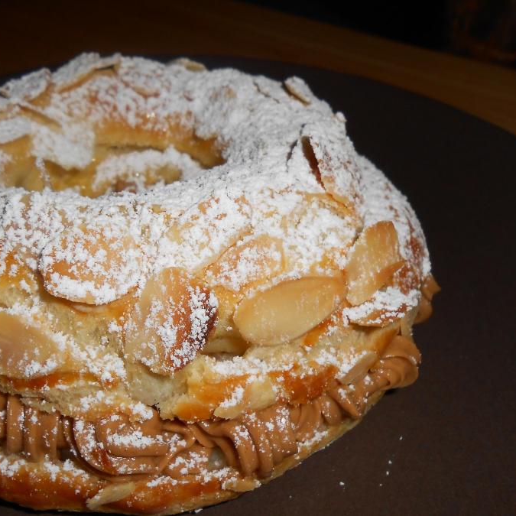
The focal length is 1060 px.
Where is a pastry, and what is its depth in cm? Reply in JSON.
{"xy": [128, 283], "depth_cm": 17.7}
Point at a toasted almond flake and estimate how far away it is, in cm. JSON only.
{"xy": [169, 321], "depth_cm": 17.6}
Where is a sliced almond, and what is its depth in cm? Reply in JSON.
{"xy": [288, 309], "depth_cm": 18.1}
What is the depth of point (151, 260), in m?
0.179
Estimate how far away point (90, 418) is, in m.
0.181
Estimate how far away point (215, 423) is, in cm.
18.3
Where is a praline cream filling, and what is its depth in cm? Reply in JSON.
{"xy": [128, 436], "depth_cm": 18.1}
